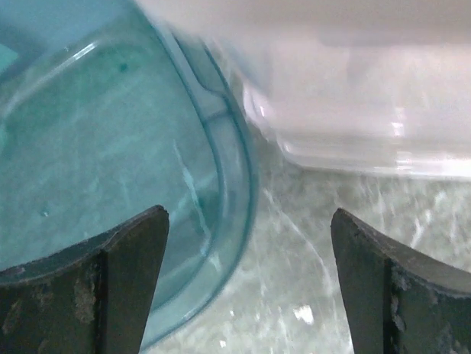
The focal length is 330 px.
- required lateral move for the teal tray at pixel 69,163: left
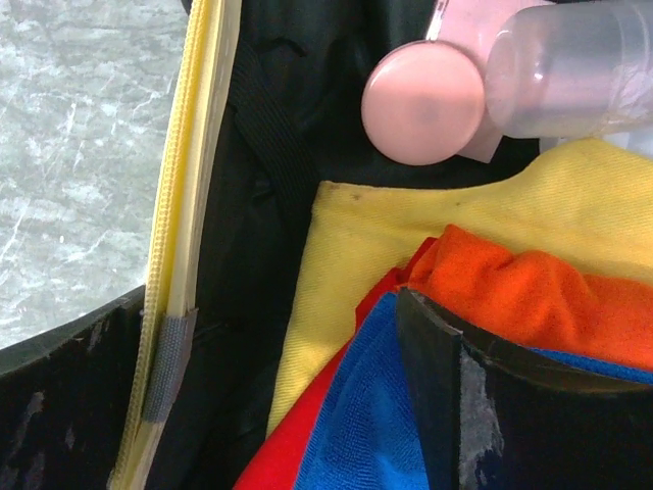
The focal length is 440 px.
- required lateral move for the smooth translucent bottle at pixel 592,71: right
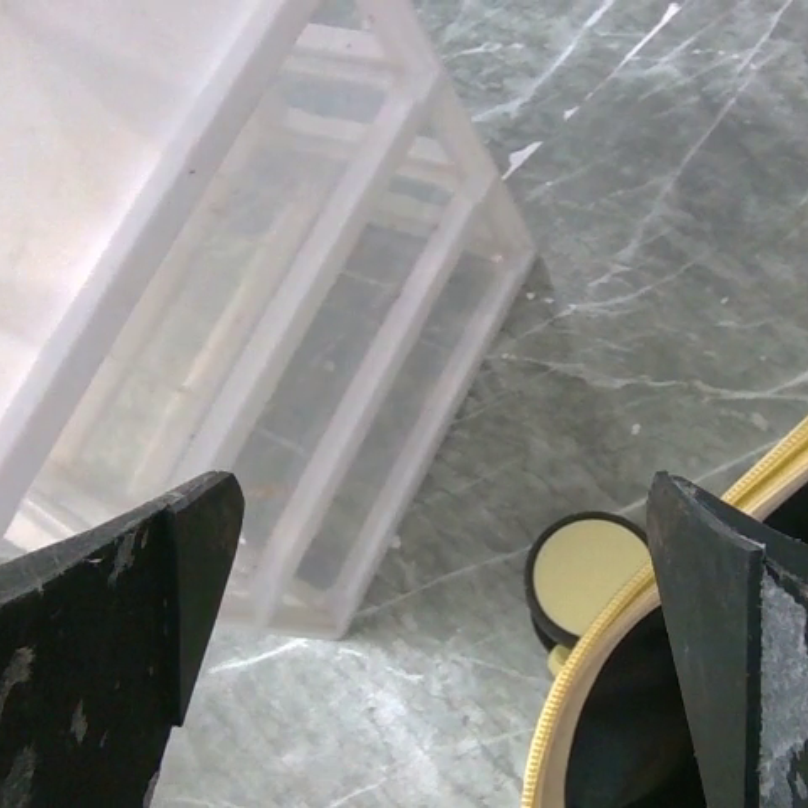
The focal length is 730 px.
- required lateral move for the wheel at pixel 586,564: right
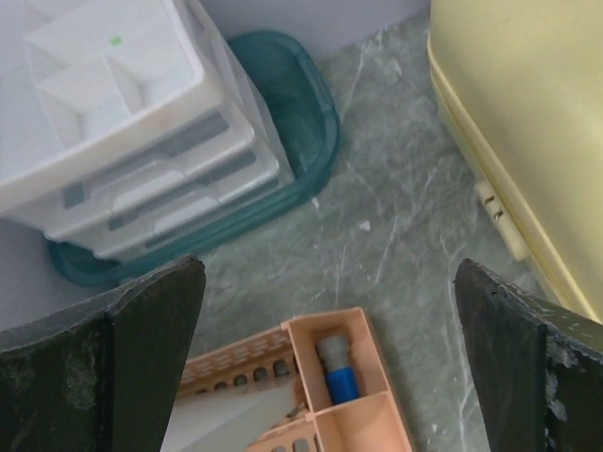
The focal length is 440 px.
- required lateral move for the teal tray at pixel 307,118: left
